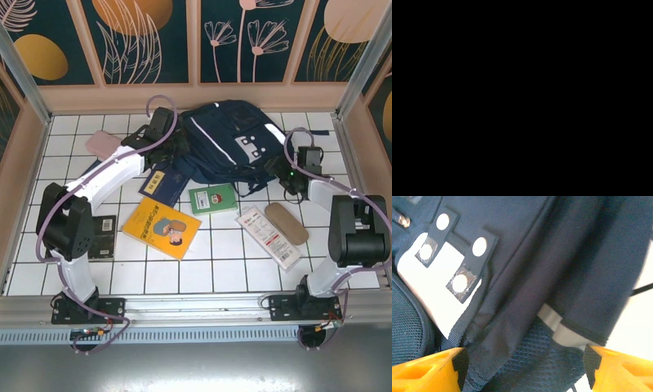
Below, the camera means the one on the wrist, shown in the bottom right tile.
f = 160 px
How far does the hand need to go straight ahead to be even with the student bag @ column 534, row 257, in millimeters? 45 mm.
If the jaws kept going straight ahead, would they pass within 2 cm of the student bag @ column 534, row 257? No.
